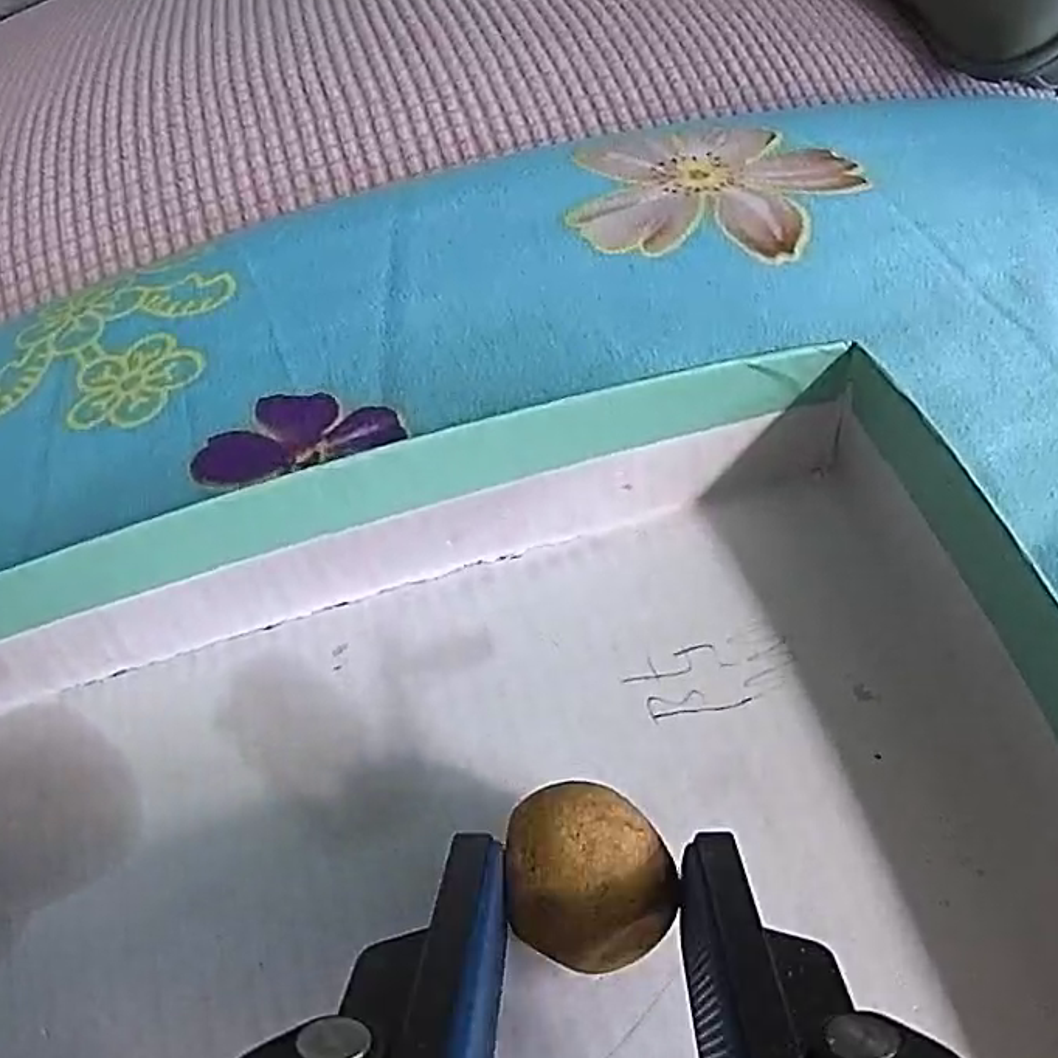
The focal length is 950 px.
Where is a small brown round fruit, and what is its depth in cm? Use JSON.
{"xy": [590, 871], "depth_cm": 11.7}
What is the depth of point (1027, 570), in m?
0.132
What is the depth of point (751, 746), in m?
0.150
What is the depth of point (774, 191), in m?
0.239
